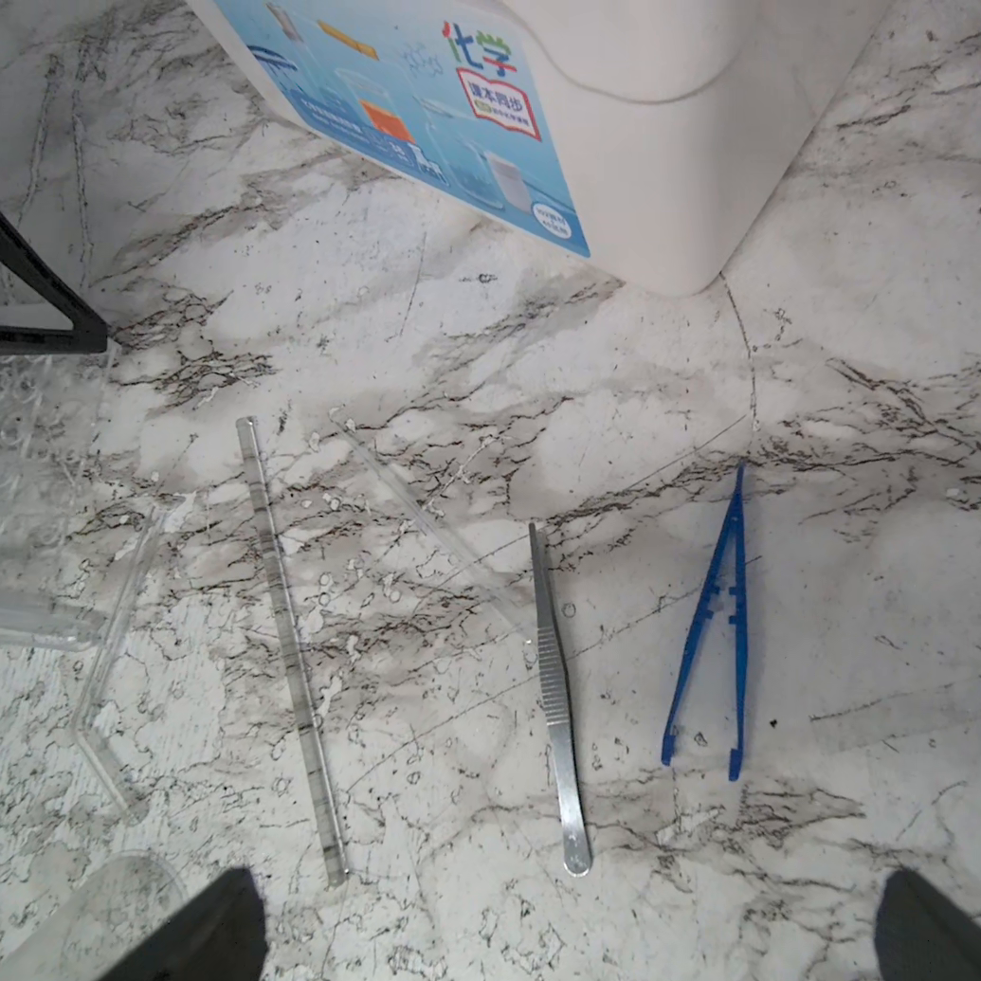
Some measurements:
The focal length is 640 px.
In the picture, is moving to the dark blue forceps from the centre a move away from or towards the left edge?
Away from.
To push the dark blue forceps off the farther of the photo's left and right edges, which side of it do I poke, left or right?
Right.
